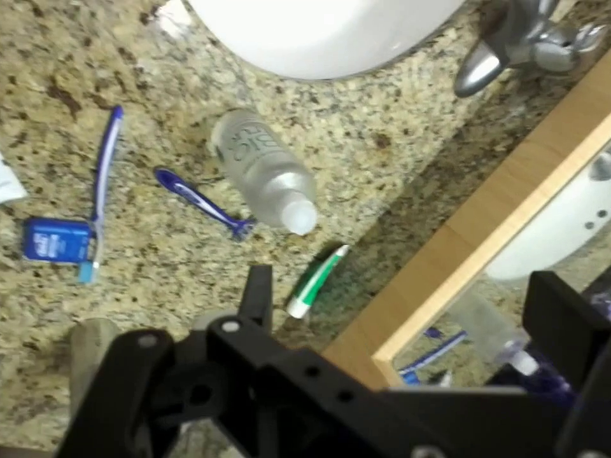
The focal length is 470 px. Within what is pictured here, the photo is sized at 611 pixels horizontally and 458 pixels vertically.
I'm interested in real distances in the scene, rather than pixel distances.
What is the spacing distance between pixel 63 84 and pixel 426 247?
1.288 ft

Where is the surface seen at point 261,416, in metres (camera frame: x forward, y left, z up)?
(0.096, 0.009, -0.039)

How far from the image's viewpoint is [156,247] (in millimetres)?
503

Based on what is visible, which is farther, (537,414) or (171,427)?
(171,427)

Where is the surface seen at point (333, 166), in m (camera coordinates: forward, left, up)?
(0.532, -0.032, 0.071)

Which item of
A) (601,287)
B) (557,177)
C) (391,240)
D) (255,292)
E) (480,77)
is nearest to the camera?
(255,292)

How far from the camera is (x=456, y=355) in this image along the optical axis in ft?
2.887

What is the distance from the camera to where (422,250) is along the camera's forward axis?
1.761 feet

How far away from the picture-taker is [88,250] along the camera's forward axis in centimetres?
46.9

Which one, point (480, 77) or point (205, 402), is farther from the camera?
point (480, 77)

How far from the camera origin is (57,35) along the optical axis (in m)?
0.363

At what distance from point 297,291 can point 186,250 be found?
15.9 centimetres

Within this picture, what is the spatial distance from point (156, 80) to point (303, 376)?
0.379 m

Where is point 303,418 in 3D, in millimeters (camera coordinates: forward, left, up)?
(85, 0, -35)

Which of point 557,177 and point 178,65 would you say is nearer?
point 178,65

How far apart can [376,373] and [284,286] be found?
0.546 feet

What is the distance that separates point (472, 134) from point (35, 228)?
1.555 feet

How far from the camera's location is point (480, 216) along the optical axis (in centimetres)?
50.2

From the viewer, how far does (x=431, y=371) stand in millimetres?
879

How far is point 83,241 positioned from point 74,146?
0.094 metres

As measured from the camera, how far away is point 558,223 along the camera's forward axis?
0.810 meters

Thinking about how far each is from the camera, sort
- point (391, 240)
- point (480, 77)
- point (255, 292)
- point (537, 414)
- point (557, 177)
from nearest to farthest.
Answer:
point (537, 414) → point (255, 292) → point (557, 177) → point (480, 77) → point (391, 240)

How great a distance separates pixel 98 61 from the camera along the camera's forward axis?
38.4 cm
